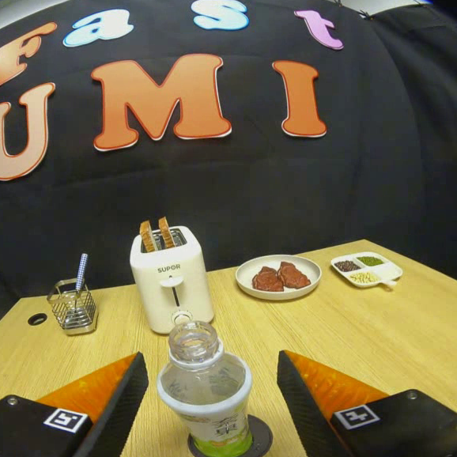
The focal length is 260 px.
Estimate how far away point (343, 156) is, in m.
0.754
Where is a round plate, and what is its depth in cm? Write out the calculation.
Position in the image: (305, 266)
Edges: (236, 277), (320, 277)
Apparent size = 320 - 236 = 84 px
Real size ≈ 19.8 cm
Distance = focal length * real size / apparent size = 260 * 19.8 / 84 = 61.3 cm
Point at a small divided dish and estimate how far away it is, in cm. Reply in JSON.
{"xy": [383, 271], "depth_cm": 52.4}
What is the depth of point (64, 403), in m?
0.078
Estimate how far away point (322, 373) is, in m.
0.110
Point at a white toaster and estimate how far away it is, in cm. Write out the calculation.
Position in the image: (168, 270)
Edges: (138, 288), (205, 269)
Apparent size = sqrt((205 - 138)^2 + (288 - 269)^2) = 70 px
Real size ≈ 11.5 cm
Distance = focal length * real size / apparent size = 260 * 11.5 / 70 = 42.7 cm
